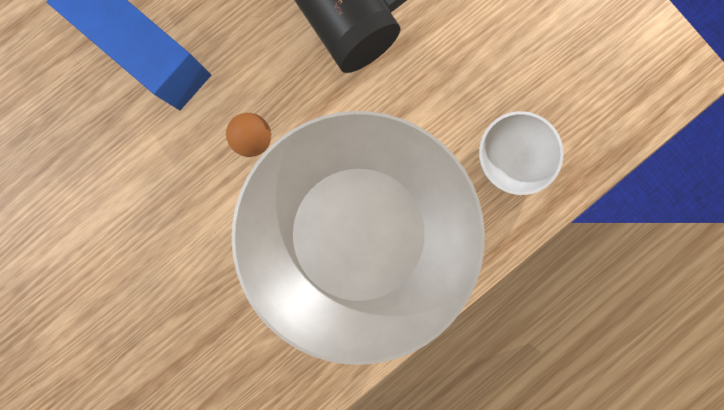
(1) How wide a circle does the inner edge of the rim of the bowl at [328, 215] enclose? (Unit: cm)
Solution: 21.3
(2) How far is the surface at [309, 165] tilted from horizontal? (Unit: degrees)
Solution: 52
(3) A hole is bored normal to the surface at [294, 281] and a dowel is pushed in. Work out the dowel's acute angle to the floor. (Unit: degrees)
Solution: 39
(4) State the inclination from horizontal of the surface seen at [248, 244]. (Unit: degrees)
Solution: 56
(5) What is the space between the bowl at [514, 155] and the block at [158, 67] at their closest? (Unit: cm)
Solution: 28.0
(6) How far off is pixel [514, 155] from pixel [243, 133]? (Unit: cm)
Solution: 26.8
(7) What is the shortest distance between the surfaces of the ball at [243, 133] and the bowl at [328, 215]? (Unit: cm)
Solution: 3.0
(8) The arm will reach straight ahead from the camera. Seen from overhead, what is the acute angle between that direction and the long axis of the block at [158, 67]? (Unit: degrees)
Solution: 51
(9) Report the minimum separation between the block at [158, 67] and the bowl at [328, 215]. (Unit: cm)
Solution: 11.3
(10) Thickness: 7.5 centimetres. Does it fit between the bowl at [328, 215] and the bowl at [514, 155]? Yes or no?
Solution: No.
